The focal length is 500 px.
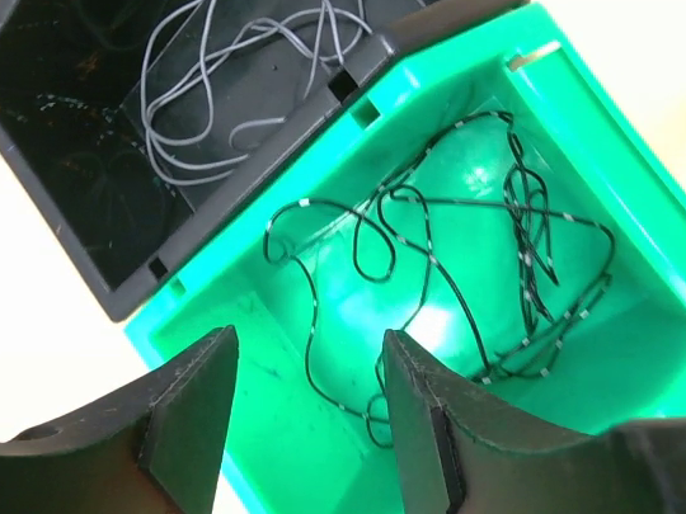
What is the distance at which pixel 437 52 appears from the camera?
14.1 centimetres

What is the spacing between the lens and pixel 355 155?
0.150 metres

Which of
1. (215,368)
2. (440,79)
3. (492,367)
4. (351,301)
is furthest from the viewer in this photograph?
(351,301)

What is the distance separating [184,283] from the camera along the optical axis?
173 millimetres

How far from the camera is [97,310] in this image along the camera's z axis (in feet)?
0.975

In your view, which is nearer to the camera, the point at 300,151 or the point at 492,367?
the point at 300,151

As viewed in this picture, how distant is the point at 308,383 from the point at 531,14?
17.6 cm

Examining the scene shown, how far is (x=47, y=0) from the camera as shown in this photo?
18.5cm

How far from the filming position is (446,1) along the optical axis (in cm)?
14.7

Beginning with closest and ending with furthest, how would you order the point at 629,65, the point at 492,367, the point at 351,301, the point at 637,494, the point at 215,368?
the point at 637,494
the point at 215,368
the point at 629,65
the point at 492,367
the point at 351,301

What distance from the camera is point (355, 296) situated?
0.233 metres

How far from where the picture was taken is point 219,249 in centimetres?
16.6

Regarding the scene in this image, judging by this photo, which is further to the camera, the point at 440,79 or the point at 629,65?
the point at 629,65

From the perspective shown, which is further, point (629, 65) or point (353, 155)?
point (629, 65)

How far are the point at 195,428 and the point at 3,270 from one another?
29.6cm

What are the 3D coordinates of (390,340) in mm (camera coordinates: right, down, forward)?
(13, 23, 133)

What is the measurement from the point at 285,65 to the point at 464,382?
6.87 inches

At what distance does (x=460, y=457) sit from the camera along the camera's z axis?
0.210 feet

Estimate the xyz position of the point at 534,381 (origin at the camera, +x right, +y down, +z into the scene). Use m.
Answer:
(0.072, 0.047, 0.186)

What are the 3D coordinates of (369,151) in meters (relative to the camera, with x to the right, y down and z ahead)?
(0.008, -0.033, 0.157)

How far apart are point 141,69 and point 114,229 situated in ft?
0.302

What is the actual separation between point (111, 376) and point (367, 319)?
0.179 metres

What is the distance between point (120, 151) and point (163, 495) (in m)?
0.196
